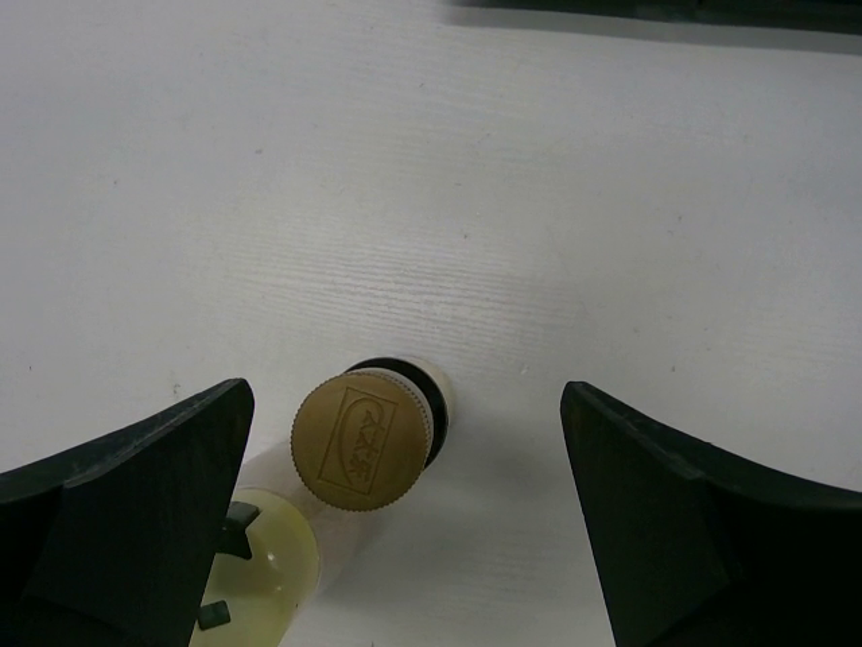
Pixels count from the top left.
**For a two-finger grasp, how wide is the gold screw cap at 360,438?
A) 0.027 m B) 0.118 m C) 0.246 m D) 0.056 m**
A

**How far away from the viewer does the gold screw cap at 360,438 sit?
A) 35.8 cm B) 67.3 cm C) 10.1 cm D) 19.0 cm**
C

